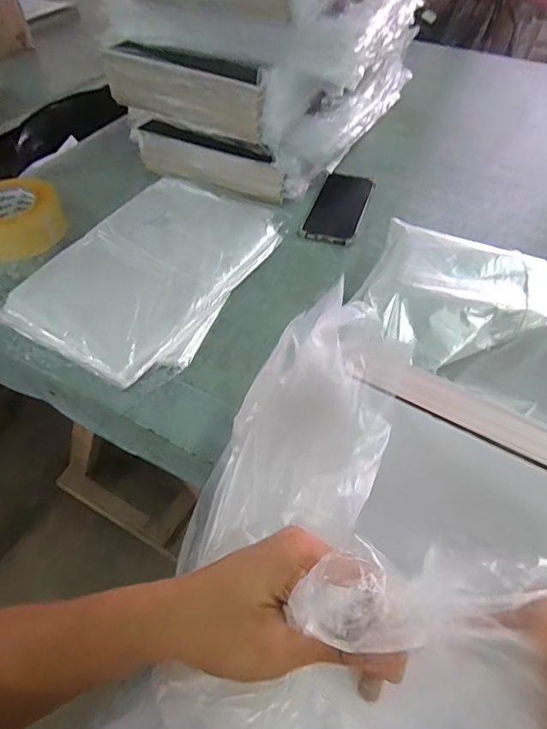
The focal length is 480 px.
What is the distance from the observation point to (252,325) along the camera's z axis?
60.5 centimetres

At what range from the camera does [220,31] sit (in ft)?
2.153

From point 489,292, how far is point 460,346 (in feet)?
0.196

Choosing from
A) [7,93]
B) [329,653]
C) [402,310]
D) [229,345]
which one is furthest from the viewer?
[7,93]

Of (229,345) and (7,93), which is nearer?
(229,345)

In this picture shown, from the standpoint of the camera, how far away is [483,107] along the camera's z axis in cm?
108.0

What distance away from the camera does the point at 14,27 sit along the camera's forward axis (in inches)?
67.15

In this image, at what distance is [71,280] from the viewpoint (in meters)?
0.614

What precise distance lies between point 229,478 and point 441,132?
3.010 feet

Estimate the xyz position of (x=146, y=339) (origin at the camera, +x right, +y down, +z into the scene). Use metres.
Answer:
(-0.147, -0.029, 0.557)

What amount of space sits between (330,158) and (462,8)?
4.649 feet

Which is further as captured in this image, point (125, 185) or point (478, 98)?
point (478, 98)

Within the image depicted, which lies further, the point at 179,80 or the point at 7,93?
the point at 7,93

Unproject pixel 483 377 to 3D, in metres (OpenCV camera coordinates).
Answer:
(0.212, 0.013, 0.488)

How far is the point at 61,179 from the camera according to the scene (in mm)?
801

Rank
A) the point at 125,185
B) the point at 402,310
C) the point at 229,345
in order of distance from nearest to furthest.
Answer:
the point at 402,310 → the point at 229,345 → the point at 125,185

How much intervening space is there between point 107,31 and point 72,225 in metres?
0.301

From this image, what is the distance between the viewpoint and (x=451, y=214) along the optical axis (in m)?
0.741

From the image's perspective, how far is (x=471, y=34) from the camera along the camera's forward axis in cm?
170.0

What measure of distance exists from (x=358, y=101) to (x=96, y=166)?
483 millimetres

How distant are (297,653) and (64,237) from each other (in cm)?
70.5

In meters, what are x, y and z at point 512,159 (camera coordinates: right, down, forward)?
(0.432, -0.370, 0.874)

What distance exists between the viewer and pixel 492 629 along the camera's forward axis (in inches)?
7.76
